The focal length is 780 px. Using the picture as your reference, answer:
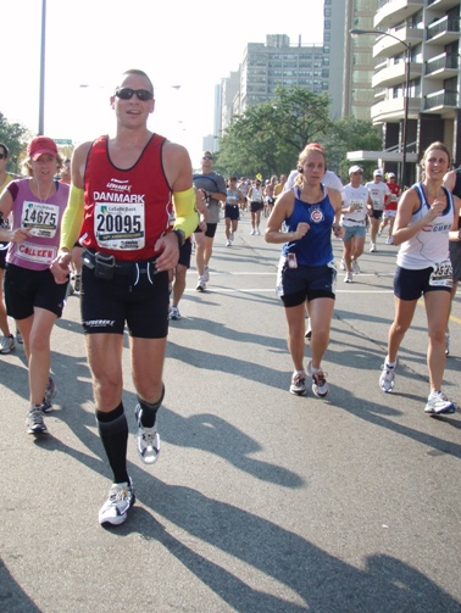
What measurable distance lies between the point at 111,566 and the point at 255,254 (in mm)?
17024

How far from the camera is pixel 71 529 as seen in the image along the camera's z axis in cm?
380

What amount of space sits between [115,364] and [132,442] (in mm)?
1403

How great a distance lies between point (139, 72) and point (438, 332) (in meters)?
3.08

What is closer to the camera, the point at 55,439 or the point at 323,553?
the point at 323,553

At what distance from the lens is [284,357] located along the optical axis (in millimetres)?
8043

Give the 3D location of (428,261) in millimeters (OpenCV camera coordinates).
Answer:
(1538, -351, 6073)

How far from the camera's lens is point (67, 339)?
28.6 ft

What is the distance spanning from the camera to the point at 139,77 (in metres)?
4.01

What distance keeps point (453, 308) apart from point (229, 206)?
11.5 metres

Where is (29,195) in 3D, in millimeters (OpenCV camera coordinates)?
(-1494, -827, 5790)

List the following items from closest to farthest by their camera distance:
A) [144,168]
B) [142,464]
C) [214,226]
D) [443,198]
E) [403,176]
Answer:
[144,168]
[142,464]
[443,198]
[214,226]
[403,176]

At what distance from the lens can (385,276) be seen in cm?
1527

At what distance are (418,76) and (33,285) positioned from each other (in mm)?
58934

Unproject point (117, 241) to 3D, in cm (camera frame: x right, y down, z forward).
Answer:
(-57, -32, 391)

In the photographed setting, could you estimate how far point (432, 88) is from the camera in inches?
2311

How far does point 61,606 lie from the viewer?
308cm

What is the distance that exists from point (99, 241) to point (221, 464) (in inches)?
65.5

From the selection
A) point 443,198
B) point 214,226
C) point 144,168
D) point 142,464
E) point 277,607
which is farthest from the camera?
point 214,226

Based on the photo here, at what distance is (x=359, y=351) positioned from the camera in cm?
834

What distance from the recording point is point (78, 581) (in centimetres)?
328

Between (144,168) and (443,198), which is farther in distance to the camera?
(443,198)

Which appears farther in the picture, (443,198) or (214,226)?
(214,226)
